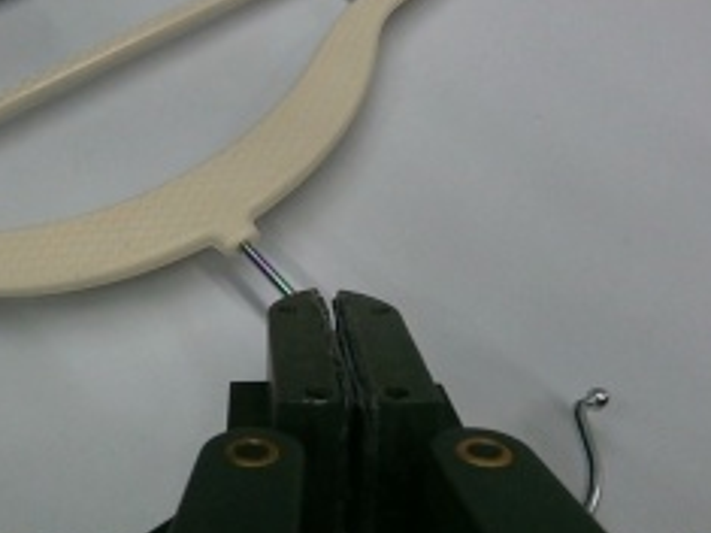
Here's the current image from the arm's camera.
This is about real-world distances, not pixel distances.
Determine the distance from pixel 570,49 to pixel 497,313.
About 8.1 cm
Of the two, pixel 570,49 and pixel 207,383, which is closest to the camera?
Pixel 207,383
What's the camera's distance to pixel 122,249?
About 13.5 cm
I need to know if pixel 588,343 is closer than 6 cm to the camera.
No
